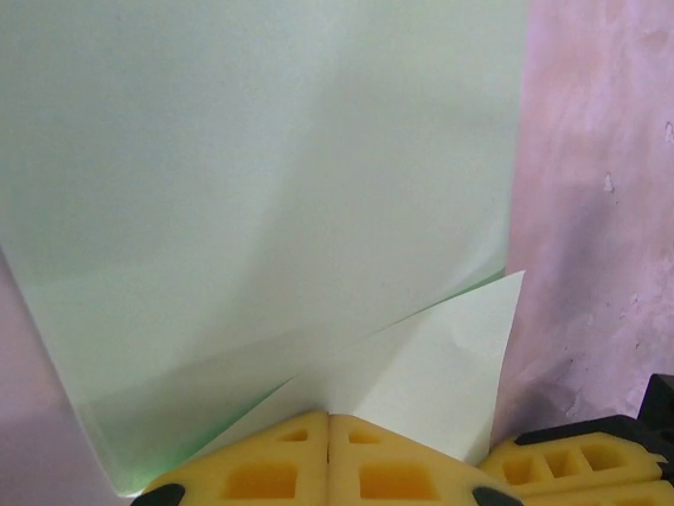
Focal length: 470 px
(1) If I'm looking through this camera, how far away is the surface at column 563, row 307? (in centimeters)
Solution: It's about 16.1 centimeters away.
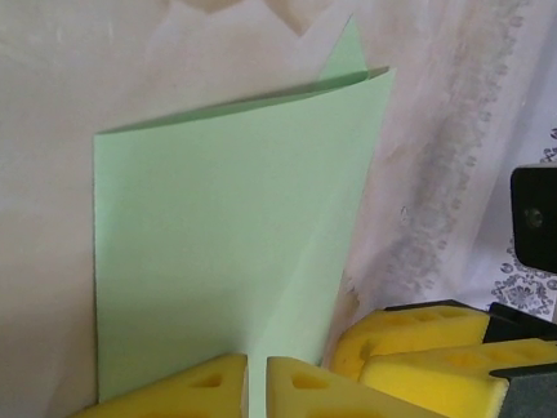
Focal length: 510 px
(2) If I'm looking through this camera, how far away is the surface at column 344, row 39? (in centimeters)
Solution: It's about 10.4 centimeters away.
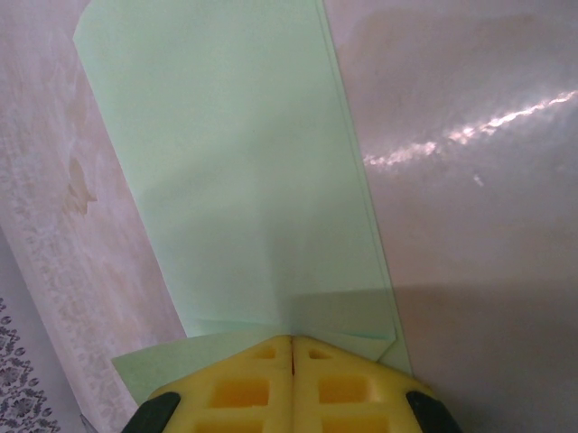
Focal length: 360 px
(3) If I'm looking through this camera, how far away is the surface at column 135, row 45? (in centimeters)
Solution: It's about 10.2 centimeters away.
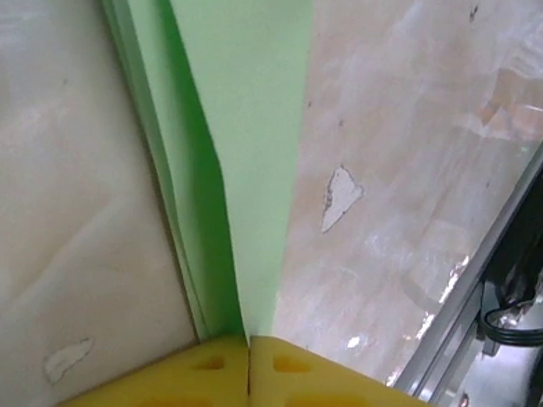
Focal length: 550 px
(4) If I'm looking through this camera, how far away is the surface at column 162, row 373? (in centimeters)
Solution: It's about 7.8 centimeters away.
